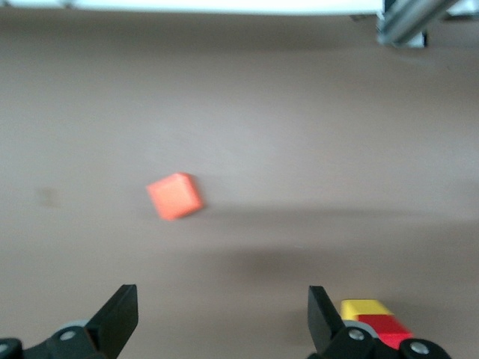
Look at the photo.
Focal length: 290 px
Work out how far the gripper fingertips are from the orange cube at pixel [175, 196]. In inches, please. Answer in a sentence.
The distance separating the orange cube at pixel [175, 196] from the fingertips is 9.3 inches.
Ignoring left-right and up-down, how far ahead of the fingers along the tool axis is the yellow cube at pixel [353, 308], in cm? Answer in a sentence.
Along the gripper's pointing direction, the yellow cube at pixel [353, 308] lies ahead of the fingertips by 23.9 centimeters.
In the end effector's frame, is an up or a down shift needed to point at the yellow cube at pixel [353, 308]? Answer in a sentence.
For pointing at the yellow cube at pixel [353, 308], the required vertical shift in the end effector's frame is down.
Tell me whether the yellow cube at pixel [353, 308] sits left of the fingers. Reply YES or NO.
NO
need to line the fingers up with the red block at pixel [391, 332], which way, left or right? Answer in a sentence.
From the hand's current position, the red block at pixel [391, 332] is to the right.
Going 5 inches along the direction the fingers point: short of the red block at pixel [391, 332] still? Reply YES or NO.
YES
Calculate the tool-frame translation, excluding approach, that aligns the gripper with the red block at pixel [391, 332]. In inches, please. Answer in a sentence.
The sideways and vertical offset from the gripper's axis to the red block at pixel [391, 332] is 7.5 inches right and 5.3 inches down.
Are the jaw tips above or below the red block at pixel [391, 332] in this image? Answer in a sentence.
The jaw tips appear above the red block at pixel [391, 332] in the image.
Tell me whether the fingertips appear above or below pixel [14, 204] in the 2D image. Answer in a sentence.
In the 2D image, the fingertips are below pixel [14, 204].
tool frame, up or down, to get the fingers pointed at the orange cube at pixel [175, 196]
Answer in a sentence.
In the tool frame, the vertical direction toward the orange cube at pixel [175, 196] is up.
